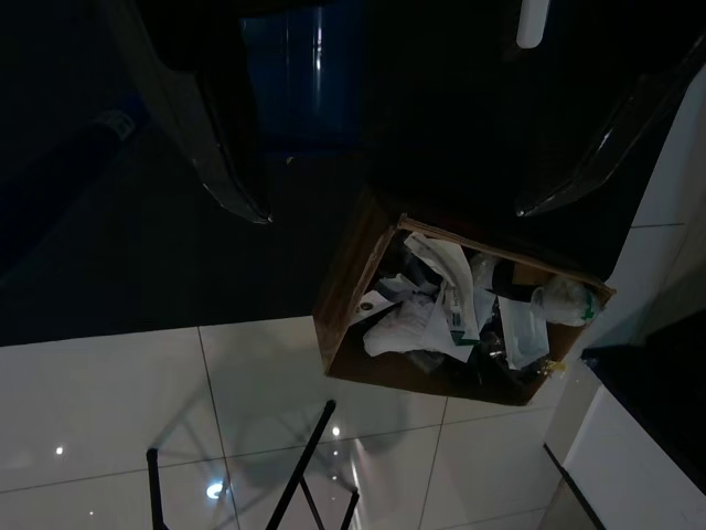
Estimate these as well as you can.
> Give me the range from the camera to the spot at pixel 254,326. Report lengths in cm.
81.3 centimeters
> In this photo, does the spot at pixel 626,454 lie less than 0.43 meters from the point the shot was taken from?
No
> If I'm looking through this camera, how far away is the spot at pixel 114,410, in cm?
85.6 centimeters
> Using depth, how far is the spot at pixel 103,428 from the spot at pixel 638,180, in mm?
1146 millimeters
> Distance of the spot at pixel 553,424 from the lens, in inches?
45.7 inches
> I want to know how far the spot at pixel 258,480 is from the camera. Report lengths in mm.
1049 millimeters
